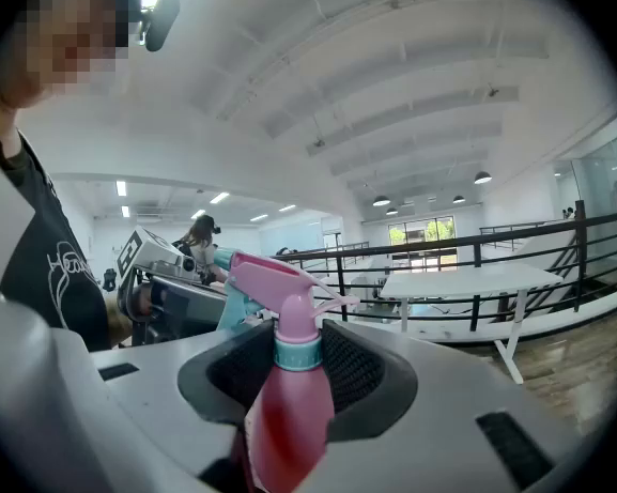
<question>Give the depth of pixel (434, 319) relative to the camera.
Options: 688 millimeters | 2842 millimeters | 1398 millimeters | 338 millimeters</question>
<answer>1398 millimeters</answer>
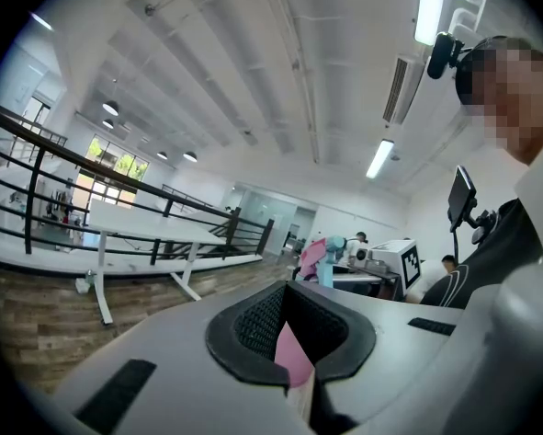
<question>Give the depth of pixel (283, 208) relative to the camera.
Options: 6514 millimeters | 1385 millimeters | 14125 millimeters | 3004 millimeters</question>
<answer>6514 millimeters</answer>
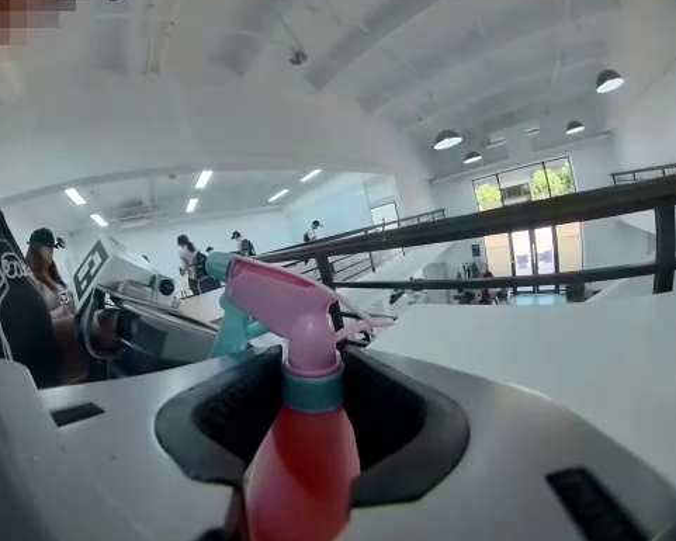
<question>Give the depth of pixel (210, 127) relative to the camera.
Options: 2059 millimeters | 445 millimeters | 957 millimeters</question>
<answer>2059 millimeters</answer>
